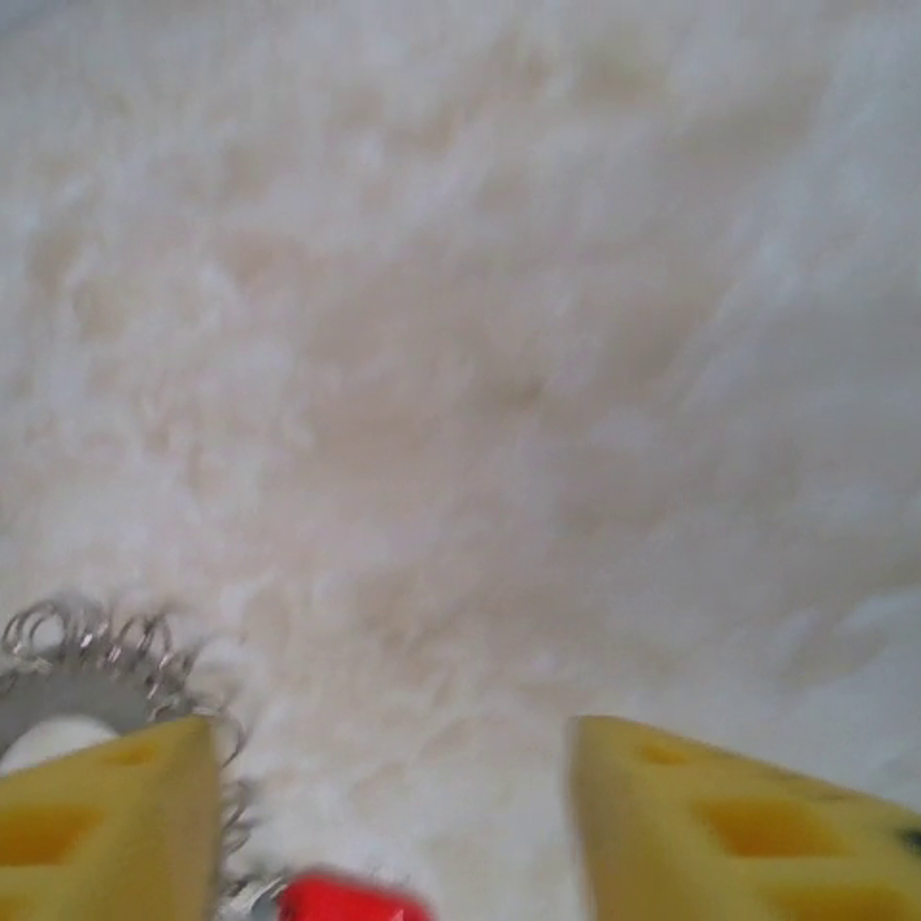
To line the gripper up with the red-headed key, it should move 2 cm to the left and 13 cm down.
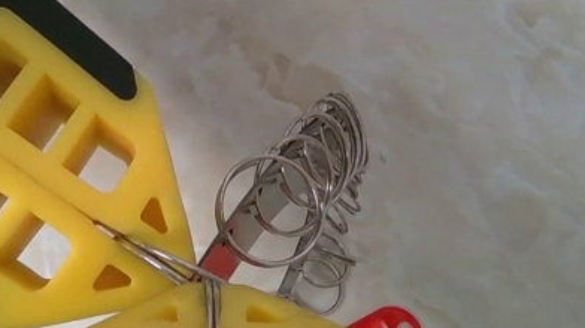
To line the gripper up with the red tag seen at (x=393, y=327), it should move 7 cm to the right and 10 cm down.
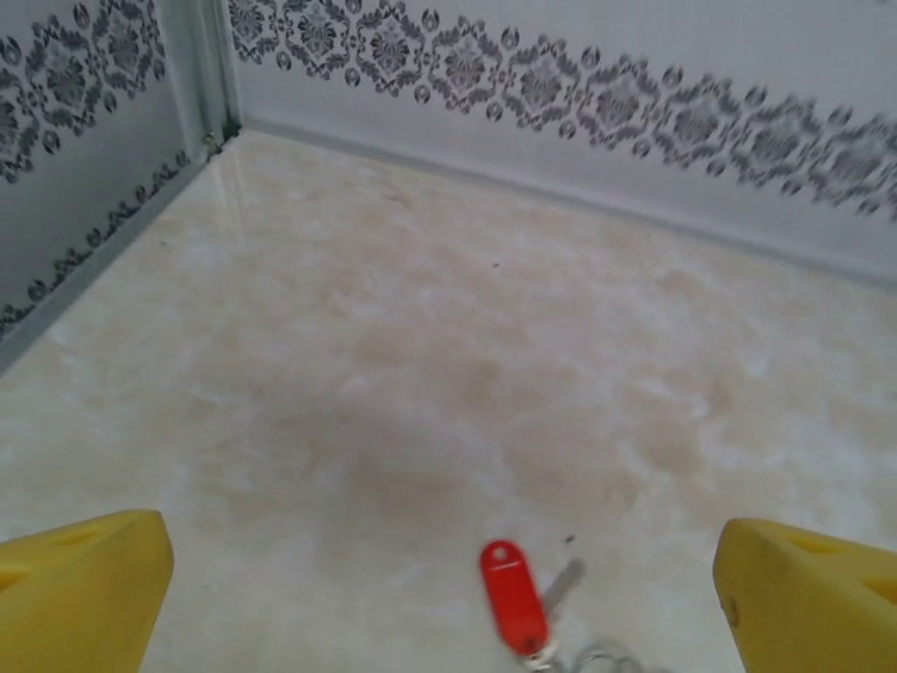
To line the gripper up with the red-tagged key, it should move 3 cm to the right and 14 cm down.
